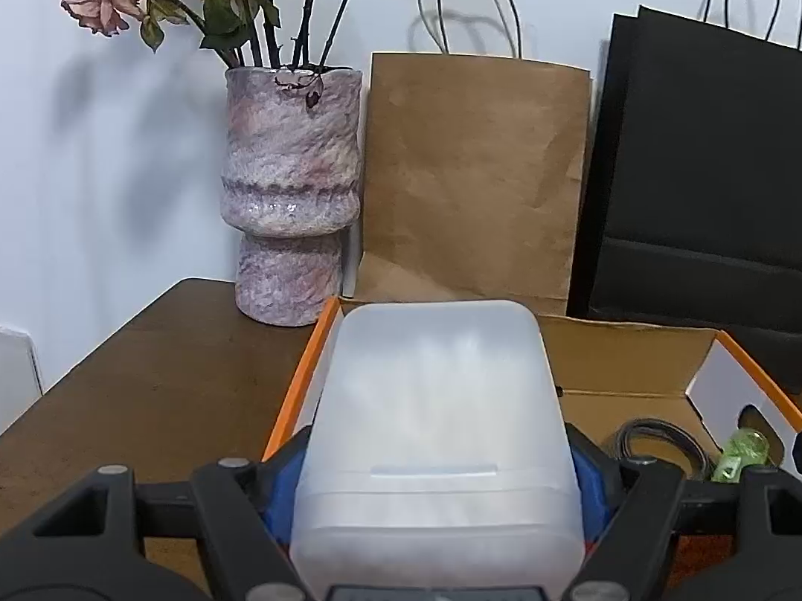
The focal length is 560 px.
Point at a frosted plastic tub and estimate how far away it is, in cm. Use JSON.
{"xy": [436, 471], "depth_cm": 10.5}
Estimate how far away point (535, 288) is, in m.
0.515
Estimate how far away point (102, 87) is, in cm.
55.6
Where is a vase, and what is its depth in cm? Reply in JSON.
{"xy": [292, 166], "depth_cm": 44.7}
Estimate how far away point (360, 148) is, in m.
0.528
